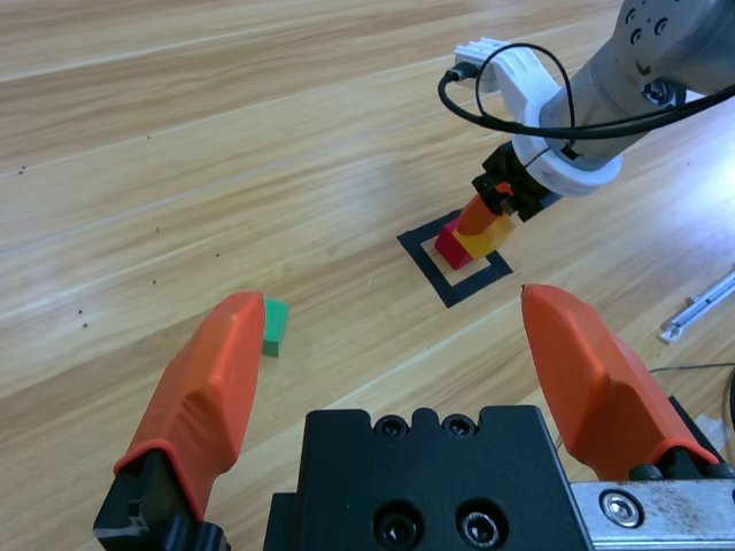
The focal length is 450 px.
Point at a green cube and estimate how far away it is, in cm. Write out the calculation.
Location: (277, 310)
Opposite edges: (273, 356), (277, 301)
Span in the image = √((277 - 273)² + (356 - 301)²) = 55 px
Physical span ≈ 5.2 cm
Distance = focal length · physical span / span in the image = 450 · 5.2 / 55 = 42.5 cm
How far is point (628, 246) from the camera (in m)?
0.581
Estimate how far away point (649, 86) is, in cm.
27.6
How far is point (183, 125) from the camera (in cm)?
55.3
